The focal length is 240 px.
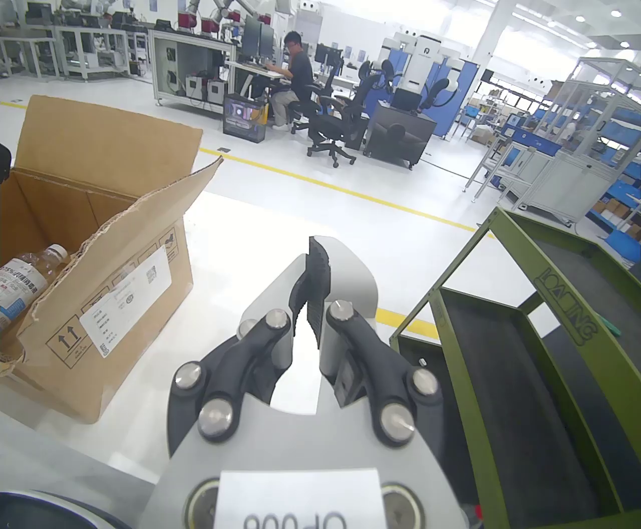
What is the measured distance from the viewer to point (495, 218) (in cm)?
63.2

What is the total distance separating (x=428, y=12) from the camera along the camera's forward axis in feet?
14.333

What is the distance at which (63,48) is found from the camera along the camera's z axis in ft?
10.532

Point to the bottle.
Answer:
[22, 283]

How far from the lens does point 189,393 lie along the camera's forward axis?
0.065m

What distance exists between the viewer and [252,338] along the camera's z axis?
0.259 ft

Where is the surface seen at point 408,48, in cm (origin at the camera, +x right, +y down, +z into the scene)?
(123.9, -258.3, 281.2)

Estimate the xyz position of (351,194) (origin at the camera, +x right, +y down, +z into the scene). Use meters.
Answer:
(0.403, -0.604, 2.335)

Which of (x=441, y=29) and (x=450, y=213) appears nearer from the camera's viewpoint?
(x=450, y=213)

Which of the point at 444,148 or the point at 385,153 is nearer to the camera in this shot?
the point at 385,153

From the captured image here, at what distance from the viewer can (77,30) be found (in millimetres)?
3010

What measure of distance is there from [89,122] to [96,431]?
39.0cm

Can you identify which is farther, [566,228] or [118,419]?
[566,228]

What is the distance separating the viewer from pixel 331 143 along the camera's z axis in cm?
285.3

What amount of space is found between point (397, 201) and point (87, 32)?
514.9cm

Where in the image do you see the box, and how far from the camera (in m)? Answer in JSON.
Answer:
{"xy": [125, 281], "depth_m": 0.268}

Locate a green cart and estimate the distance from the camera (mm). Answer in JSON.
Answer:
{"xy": [501, 325], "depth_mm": 795}

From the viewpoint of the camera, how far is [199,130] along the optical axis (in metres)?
0.308

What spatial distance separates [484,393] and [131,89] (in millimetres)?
5297

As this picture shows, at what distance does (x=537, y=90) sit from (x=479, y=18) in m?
1.874
